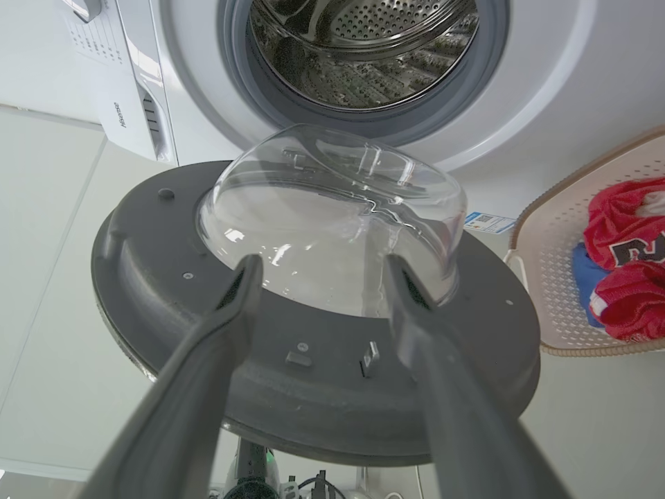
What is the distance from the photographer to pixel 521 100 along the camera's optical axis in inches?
18.02

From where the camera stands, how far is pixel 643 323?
0.424m

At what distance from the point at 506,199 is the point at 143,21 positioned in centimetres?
63.8

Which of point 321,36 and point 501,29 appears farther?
point 321,36

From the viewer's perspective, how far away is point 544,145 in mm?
515

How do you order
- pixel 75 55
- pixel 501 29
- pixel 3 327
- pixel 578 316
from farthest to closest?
pixel 3 327 → pixel 578 316 → pixel 75 55 → pixel 501 29

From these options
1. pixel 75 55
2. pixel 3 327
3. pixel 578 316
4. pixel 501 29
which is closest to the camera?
pixel 501 29

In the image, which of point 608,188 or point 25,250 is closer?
point 608,188

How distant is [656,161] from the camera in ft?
1.414

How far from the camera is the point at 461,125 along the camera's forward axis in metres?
0.509

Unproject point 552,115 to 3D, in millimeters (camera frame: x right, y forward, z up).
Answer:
(292, 460, 179)

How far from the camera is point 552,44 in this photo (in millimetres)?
384

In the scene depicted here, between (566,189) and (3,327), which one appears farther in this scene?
(3,327)

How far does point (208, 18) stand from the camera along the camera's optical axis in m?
0.377

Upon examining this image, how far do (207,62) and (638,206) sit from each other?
2.006 ft

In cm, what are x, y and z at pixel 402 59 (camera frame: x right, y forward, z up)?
(14.7, 71.8, 40.2)

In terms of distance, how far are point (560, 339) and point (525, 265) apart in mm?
125

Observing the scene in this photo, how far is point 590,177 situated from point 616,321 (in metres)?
0.197

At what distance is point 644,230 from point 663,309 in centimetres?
10.3

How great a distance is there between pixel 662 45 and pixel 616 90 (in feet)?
0.206

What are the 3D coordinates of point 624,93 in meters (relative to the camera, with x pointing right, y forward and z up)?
(0.360, 0.421, 0.193)

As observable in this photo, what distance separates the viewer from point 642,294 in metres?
0.414

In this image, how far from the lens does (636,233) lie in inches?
17.74
